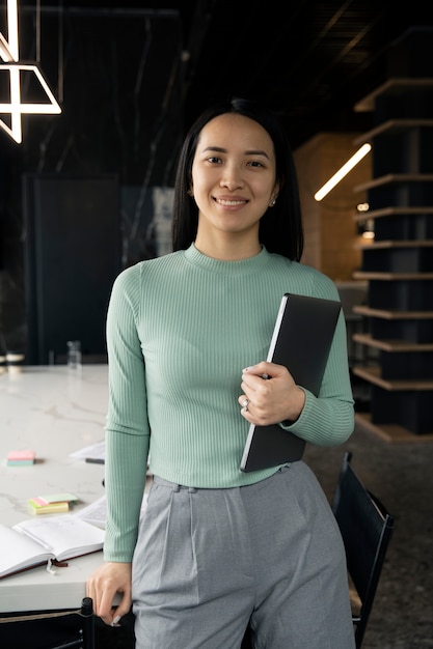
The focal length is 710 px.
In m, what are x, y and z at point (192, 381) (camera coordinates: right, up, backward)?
(-0.04, -0.09, -1.18)

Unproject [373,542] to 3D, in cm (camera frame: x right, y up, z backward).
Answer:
(35, -49, -159)

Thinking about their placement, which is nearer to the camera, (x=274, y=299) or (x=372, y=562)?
(x=274, y=299)

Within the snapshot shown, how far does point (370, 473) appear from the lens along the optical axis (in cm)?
480

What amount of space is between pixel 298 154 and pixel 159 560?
517 inches

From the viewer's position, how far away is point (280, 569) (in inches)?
44.4

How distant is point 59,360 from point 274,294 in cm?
346

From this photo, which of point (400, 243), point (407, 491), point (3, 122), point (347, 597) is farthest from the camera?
point (400, 243)

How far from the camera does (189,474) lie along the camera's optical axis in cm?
117

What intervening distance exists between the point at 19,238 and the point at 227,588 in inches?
218

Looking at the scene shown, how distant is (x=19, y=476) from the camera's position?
6.56ft

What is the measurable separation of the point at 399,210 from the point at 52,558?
467 cm

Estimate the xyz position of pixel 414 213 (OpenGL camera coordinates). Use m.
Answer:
(1.55, 0.87, -5.53)

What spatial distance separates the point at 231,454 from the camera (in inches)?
46.7

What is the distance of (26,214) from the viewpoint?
6.20 m

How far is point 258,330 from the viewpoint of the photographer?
1.22m

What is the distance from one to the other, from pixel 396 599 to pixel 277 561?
2163 mm

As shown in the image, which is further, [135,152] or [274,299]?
[135,152]

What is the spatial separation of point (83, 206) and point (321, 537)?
5.48 m

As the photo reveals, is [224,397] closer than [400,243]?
Yes

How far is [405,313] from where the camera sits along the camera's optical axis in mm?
5516

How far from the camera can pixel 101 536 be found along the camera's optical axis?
1483mm

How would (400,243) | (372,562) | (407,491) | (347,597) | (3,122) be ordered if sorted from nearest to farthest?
(347,597) → (372,562) → (3,122) → (407,491) → (400,243)
